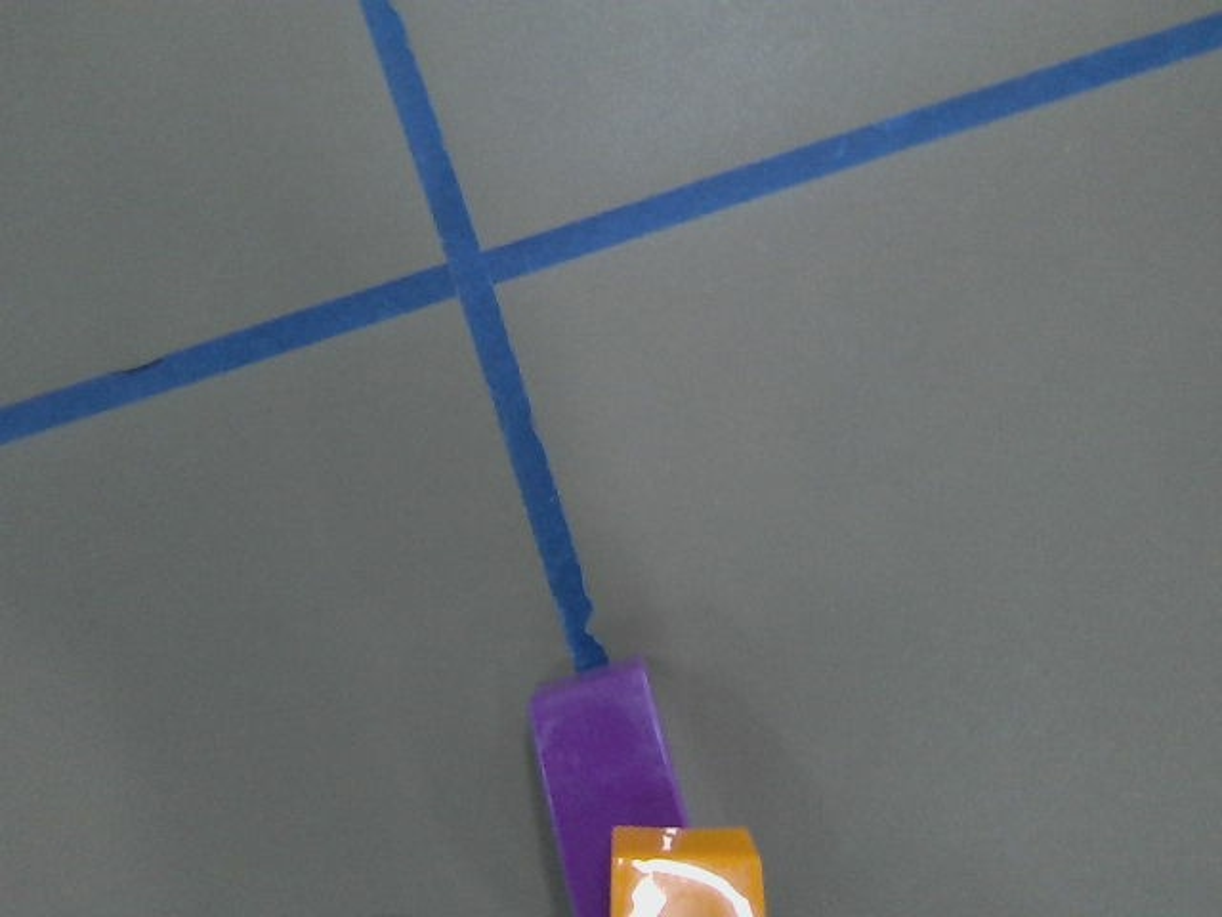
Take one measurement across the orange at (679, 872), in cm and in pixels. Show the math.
Actual size ≈ 3.2 cm
Endpoints: (611, 872), (762, 872)
Apparent size = 762 - 611 = 151 px
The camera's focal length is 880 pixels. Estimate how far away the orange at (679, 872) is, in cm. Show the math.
Depth = focal length × actual size / apparent size = 880 × 3.2 / 151 = 18.6 cm
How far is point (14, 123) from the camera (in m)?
0.253
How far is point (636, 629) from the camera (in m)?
0.241
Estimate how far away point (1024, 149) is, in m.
0.248
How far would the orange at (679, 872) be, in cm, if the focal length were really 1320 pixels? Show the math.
Depth = focal length × actual size / apparent size = 1320 × 3.2 / 151 = 28.0 cm
